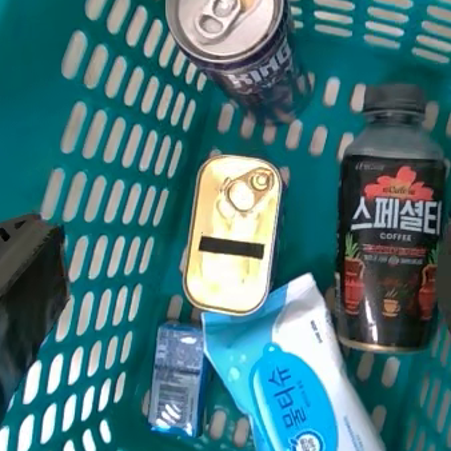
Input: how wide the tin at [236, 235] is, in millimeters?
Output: 55
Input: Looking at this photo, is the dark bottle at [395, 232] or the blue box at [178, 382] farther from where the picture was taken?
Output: blue box
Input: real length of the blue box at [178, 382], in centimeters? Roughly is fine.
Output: 7
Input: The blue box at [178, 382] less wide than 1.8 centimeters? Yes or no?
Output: No.
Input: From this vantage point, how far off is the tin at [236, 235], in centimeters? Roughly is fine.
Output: 34
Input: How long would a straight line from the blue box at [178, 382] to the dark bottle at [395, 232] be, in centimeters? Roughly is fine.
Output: 18
